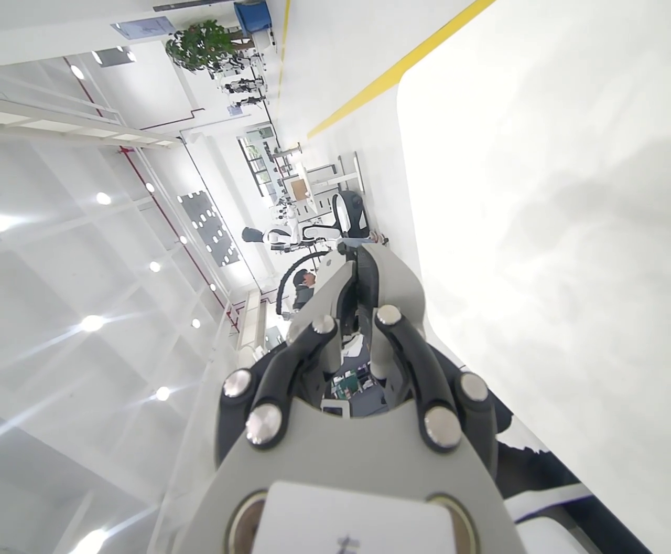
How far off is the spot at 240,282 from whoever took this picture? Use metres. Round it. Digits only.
6.8
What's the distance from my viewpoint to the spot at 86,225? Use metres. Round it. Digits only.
4.0
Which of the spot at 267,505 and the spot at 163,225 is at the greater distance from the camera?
spot at 163,225
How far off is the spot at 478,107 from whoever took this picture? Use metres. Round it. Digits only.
0.3
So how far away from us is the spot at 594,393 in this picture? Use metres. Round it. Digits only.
0.3
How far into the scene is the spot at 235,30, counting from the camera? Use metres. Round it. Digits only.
4.3
